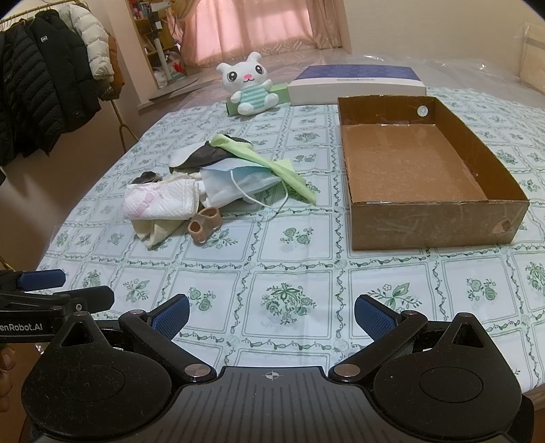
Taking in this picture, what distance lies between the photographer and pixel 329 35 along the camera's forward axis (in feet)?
4.96

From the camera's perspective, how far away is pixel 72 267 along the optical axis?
35.2 cm

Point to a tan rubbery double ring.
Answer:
(204,224)

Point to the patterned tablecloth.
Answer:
(290, 266)

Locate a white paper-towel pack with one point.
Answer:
[159, 202]

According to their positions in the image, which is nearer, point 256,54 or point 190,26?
point 256,54

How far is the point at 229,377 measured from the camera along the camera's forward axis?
0.193 feet

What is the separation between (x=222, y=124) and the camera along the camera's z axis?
0.62m

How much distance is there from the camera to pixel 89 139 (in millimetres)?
1191

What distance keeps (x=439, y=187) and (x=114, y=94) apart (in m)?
1.40

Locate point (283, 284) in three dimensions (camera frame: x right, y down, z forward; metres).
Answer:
(0.012, 0.050, 0.256)

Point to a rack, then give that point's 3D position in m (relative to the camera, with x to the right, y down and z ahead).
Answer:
(117, 115), at (-1.015, -0.792, 1.326)

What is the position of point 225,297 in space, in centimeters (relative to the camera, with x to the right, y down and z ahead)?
(-4.9, 6.6, 26.1)

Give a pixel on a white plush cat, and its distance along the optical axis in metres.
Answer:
[250, 83], 0.574 metres

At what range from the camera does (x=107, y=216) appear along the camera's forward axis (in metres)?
0.44

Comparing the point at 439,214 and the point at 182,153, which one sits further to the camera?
the point at 182,153

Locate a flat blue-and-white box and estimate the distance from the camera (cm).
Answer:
(358, 83), 51.4 cm

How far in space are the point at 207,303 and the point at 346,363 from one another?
219 millimetres

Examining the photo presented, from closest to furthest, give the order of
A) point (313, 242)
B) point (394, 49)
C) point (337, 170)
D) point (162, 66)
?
point (313, 242)
point (337, 170)
point (394, 49)
point (162, 66)

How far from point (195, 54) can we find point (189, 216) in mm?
2244

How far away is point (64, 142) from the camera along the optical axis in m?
1.02

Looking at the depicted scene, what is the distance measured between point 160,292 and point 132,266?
7.7 centimetres

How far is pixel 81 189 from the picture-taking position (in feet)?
3.98
